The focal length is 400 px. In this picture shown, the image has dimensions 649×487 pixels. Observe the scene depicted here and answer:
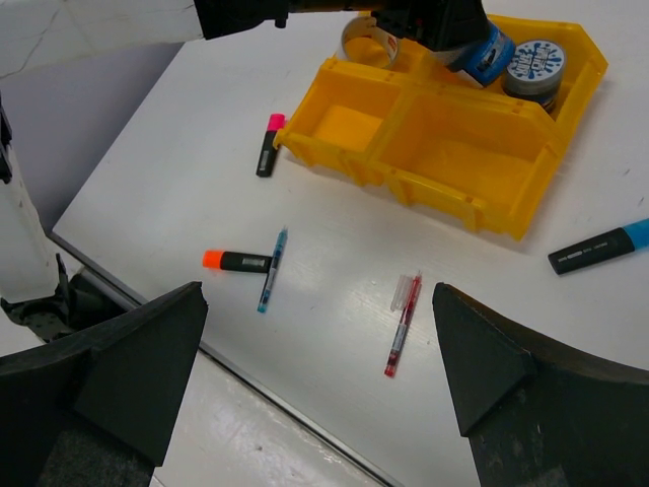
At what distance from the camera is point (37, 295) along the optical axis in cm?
46.6

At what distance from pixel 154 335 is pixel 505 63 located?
46.9 centimetres

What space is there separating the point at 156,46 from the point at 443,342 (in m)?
0.917

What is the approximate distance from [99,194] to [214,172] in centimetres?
25.0

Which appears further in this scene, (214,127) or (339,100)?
(214,127)

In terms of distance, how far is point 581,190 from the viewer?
17.17 inches

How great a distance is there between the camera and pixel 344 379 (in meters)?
0.448

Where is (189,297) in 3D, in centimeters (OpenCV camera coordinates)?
(-4.8, 1.9, 13.2)

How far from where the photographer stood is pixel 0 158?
1.057ft

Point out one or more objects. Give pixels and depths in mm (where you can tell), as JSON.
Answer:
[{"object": "silvery ring", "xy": [356, 40]}, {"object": "tray", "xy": [446, 153], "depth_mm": 508}, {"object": "blue-capped marker", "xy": [599, 247], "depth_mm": 395}]

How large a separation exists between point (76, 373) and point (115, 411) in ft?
0.060

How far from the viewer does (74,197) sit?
79.1 cm

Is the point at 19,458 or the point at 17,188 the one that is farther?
the point at 17,188

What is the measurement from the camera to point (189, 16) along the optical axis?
0.962 feet

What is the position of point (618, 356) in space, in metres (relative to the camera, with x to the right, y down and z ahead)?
(0.267, 0.109, 0.369)

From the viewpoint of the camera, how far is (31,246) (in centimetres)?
41.3

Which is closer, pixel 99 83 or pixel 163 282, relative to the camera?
pixel 163 282

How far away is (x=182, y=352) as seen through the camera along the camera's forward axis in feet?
0.416
